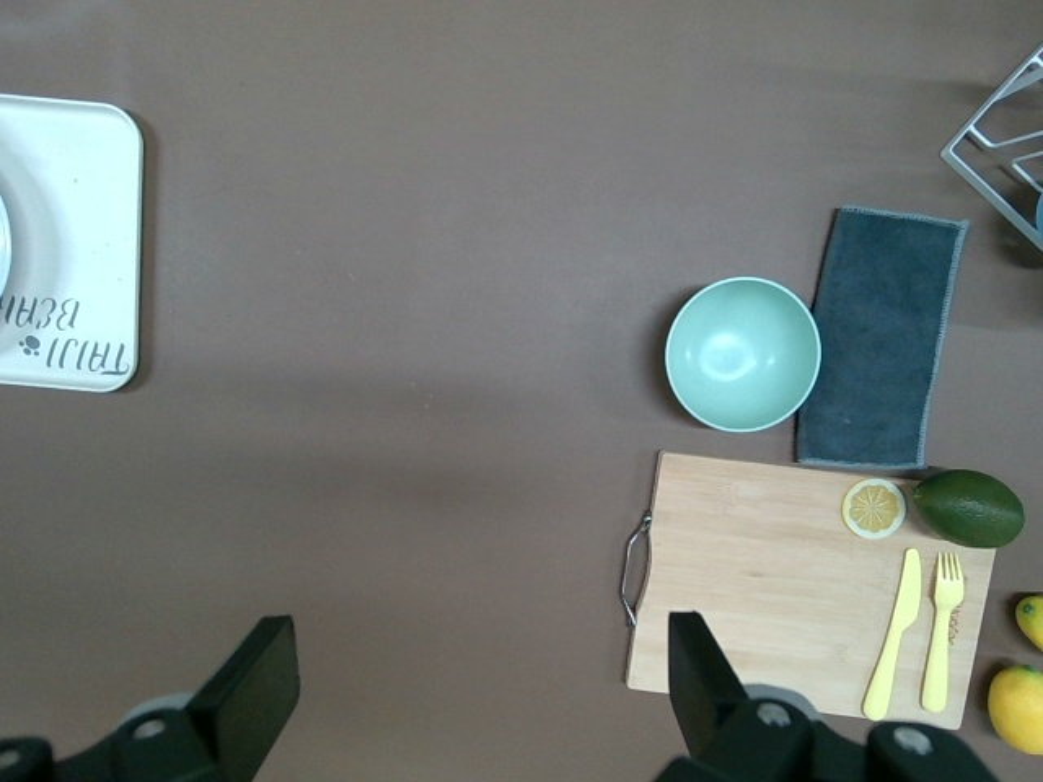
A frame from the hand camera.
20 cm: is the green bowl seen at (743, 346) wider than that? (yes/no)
no
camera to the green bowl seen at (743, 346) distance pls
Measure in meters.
0.579
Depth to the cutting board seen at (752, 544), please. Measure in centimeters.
59.8
